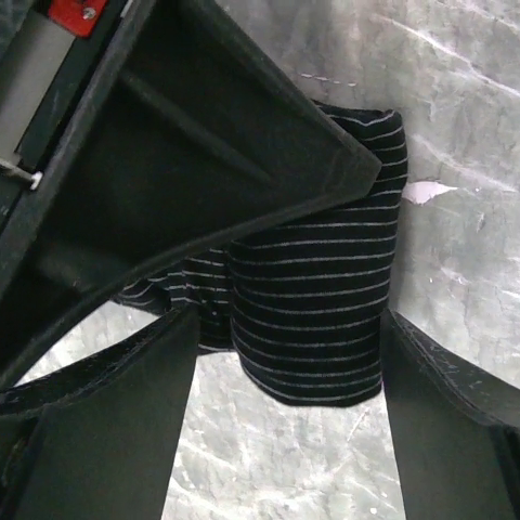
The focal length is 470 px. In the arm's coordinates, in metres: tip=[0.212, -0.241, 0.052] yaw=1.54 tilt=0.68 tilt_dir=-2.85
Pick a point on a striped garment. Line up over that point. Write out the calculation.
Striped garment: pixel (287, 289)
Spot straight below the gripper: (288, 317)
Gap right in the picture ≈ 0.001 m
Gap up in the picture ≈ 0.010 m
Picture right, in the arm's axes = (cos(yaw), sin(yaw)) = (cos(1.54), sin(1.54)) = (0.031, 1.000)
Picture up, in the arm's axes = (-sin(yaw), cos(yaw)) = (-1.000, 0.031)
Move = gap right × picture right + gap up × picture up = 0.001 × (0.031, 1.000) + 0.010 × (-1.000, 0.031) = (-0.010, 0.001) m
New position = tip + move = (0.212, -0.241) + (-0.010, 0.001) = (0.202, -0.240) m
Distance to move = √((-0.010)² + 0.001²) = 0.010 m
Lined up before moving (within 0.02 m)? 0.010 < 0.02, so yes
